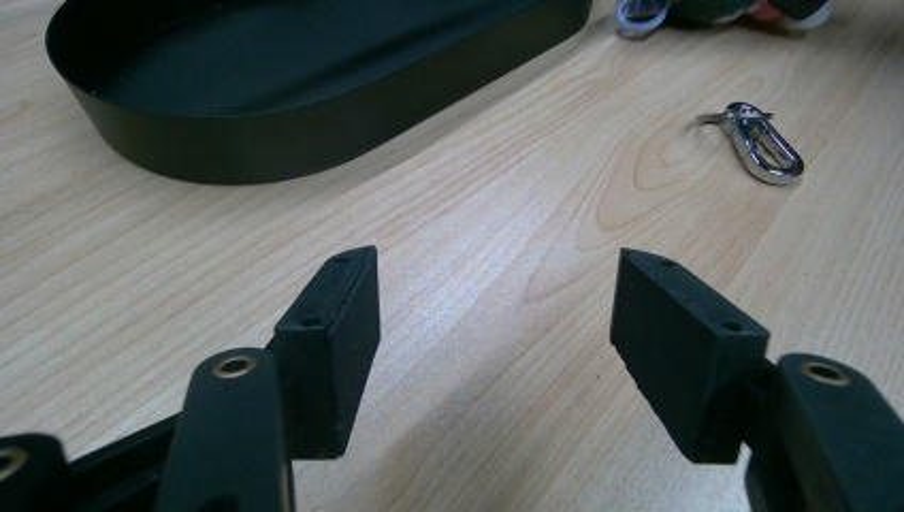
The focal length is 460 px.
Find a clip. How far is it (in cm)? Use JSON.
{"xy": [760, 144], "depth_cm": 20.2}
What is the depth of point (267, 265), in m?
0.155
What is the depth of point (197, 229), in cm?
16.3
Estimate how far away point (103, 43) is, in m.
0.210
